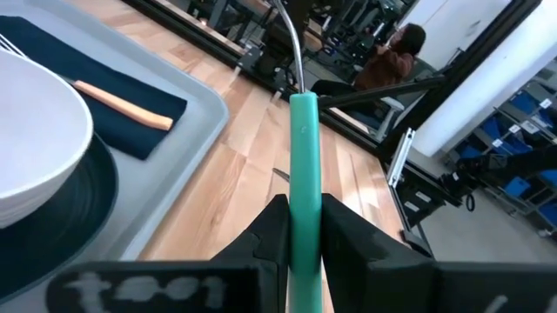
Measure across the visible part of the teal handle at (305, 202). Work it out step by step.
Real size: about 1.0 cm
Opposite edges: (290, 202), (320, 202)
Size in pixels = 320 - 290 = 30 px
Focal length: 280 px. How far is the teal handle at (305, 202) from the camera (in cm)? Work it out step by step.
Distance from the camera = focal length * real size / size in pixels = 280 * 1.0 / 30 = 9.3 cm
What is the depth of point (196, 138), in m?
0.377
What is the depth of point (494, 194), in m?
4.858
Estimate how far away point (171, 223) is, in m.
0.265
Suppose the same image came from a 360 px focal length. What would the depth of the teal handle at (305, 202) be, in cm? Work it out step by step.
Distance from the camera = focal length * real size / size in pixels = 360 * 1.0 / 30 = 12.0 cm
